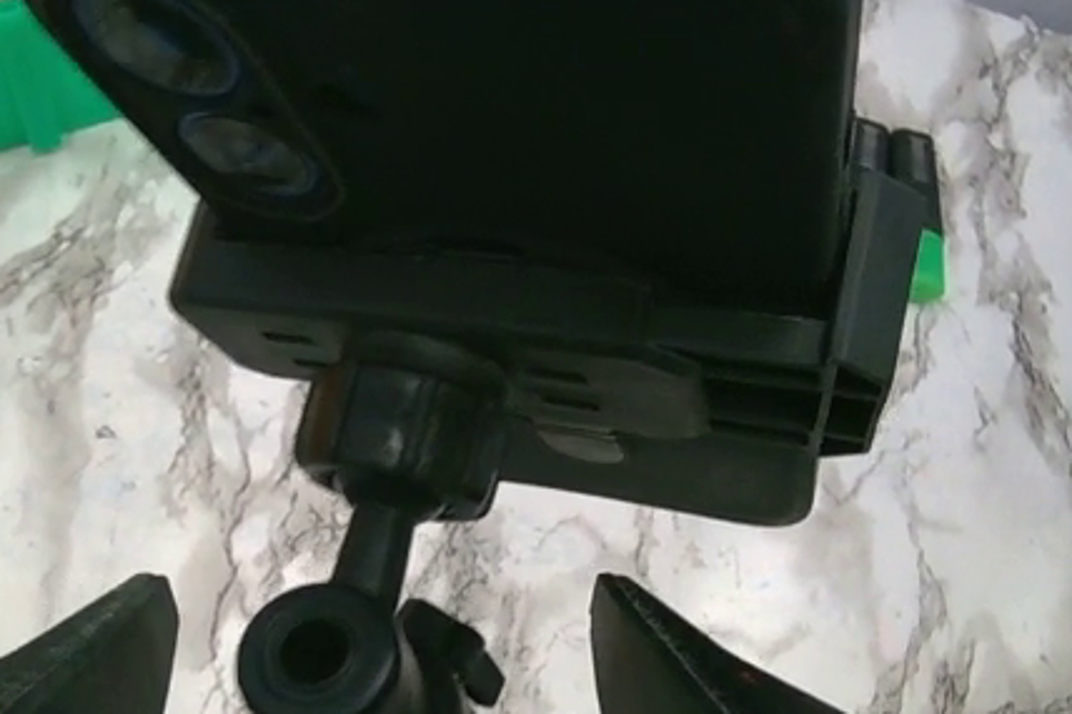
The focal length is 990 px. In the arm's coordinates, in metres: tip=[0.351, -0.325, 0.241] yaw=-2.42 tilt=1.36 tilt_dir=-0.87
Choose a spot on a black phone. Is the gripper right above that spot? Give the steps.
Black phone: at (549, 73)
Going straight down, the gripper lands at: (382, 600)
Gap right in the picture ~ 0.007 m
Gap up in the picture ~ 0.012 m
Picture right, in the arm's axes = (cos(yaw), sin(yaw)) = (cos(-2.42), sin(-2.42)) = (-0.751, -0.661)
Picture up, in the arm's axes = (-sin(yaw), cos(yaw)) = (0.661, -0.751)
Move = gap right * picture right + gap up * picture up = 0.007 * (-0.751, -0.661) + 0.012 * (0.661, -0.751) = (0.003, -0.014) m
Goal = tip + move = (0.351, -0.325) + (0.003, -0.014) = (0.354, -0.339) m
Length of the move = sqrt(0.003**2 + (-0.014)**2) = 0.014 m
Lined up (within 0.02 m)? 0.014 < 0.02, so yes
